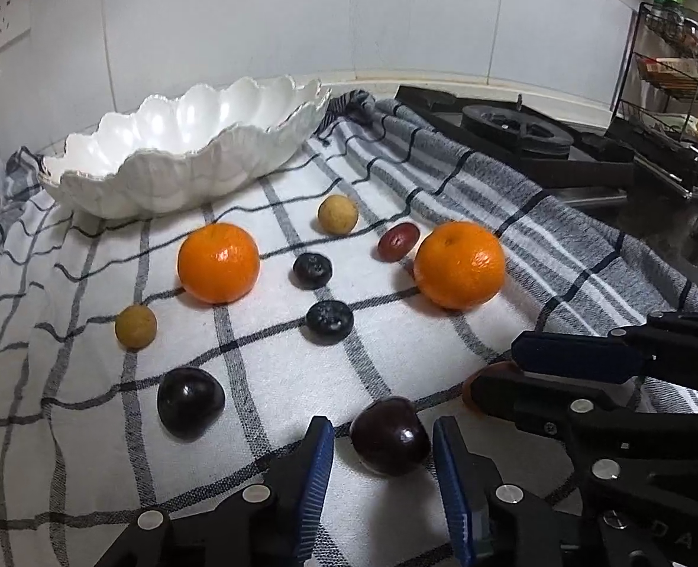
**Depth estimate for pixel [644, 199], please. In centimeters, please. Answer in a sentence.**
The depth of pixel [644, 199] is 33.3 centimeters.

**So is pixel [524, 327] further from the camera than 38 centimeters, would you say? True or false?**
false

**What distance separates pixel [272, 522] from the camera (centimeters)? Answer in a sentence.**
The camera sees pixel [272, 522] at a depth of 6.9 centimeters.

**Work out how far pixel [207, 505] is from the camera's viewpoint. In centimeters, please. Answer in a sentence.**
From the lens, pixel [207, 505] is about 10.8 centimeters away.

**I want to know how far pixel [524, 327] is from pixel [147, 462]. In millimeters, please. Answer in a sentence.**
Measured in 3D, the distance from pixel [524, 327] to pixel [147, 462] is 190 millimeters.

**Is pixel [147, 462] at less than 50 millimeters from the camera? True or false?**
false

